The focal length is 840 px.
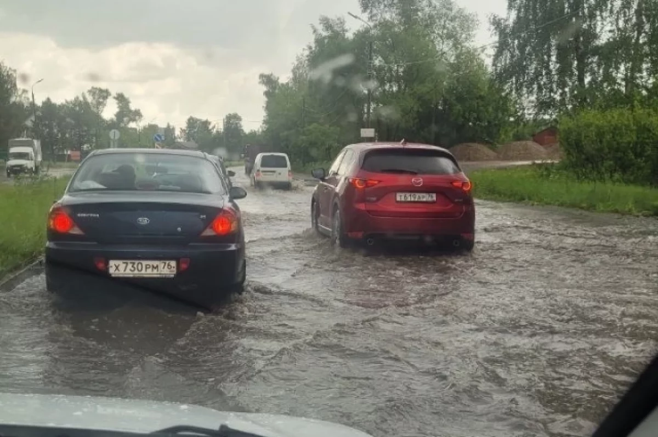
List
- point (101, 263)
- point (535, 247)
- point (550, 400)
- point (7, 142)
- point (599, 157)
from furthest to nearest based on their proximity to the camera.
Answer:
point (7, 142) > point (599, 157) > point (535, 247) > point (101, 263) > point (550, 400)

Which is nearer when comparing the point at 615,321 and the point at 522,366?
the point at 522,366

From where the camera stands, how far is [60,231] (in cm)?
701

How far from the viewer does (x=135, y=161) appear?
798 centimetres

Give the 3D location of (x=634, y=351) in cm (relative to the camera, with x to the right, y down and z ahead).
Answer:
(215, 93, 592)

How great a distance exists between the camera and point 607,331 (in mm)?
6617

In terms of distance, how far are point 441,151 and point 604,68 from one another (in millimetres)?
35414

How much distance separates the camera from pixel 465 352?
588 cm

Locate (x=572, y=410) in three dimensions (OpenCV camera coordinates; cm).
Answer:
(131, 104, 454)

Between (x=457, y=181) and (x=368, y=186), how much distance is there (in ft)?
3.91

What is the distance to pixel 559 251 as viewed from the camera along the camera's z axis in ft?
39.5

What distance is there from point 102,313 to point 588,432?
4.76m

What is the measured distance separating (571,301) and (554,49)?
41.3 meters

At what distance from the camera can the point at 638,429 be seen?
8.07 feet

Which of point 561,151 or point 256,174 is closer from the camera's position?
point 561,151

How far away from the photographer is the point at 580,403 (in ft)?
15.3

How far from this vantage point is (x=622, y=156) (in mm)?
24953

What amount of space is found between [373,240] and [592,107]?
29.4m

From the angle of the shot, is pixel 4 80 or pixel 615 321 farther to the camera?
pixel 4 80

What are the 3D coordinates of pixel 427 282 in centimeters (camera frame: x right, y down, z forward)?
(108, 70, 920)

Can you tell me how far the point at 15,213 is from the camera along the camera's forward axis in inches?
519

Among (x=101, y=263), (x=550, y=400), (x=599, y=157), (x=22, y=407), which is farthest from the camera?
(x=599, y=157)

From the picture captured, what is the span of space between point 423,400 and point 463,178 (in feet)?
22.5
